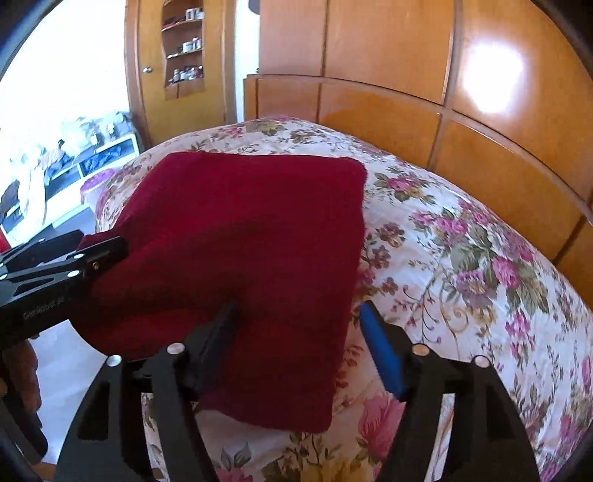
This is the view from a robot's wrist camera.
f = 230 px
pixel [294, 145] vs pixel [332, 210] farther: pixel [294, 145]
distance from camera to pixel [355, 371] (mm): 140
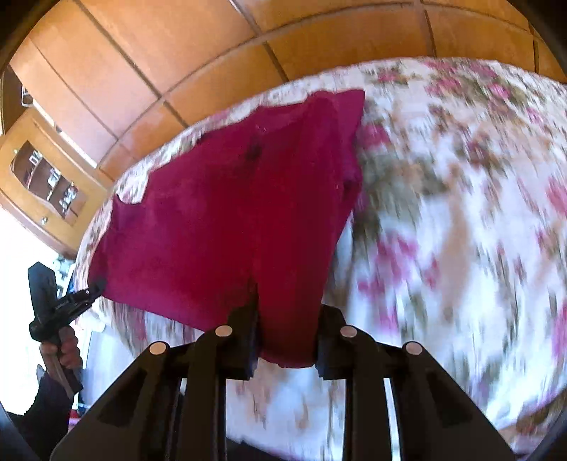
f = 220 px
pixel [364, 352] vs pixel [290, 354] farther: pixel [290, 354]
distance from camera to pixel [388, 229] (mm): 149
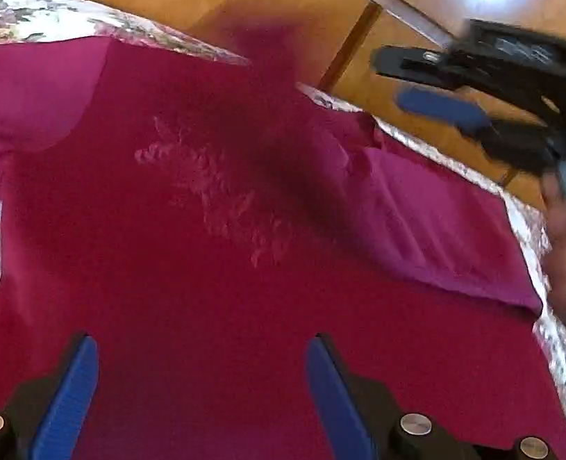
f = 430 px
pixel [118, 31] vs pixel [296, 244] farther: pixel [118, 31]
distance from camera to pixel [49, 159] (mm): 188
